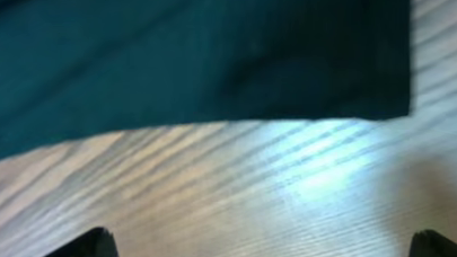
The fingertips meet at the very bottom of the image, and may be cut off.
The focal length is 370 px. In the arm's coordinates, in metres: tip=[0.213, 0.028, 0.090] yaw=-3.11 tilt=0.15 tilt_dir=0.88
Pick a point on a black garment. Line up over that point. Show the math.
Black garment: at (98, 24)
Where the gripper would land: (283, 82)
Offset right in the image ≈ -0.089 m
Offset up in the image ≈ 0.026 m
Image right, in the arm's axes = (cos(yaw), sin(yaw)) = (cos(-3.11), sin(-3.11)) = (-1.000, -0.032)
Image up, in the arm's axes = (-sin(yaw), cos(yaw)) = (0.032, -1.000)
Move = offset right × image right + offset up × image up = -0.089 × (-1.000, -0.032) + 0.026 × (0.032, -1.000) = (0.090, -0.023) m
Target = tip + move = (0.213, 0.028) + (0.090, -0.023) = (0.303, 0.005) m
Distance to move = √(0.090² + (-0.023)²) = 0.093 m
Lined up already (within 0.02 m)? 0.093 ≥ 0.02, so no
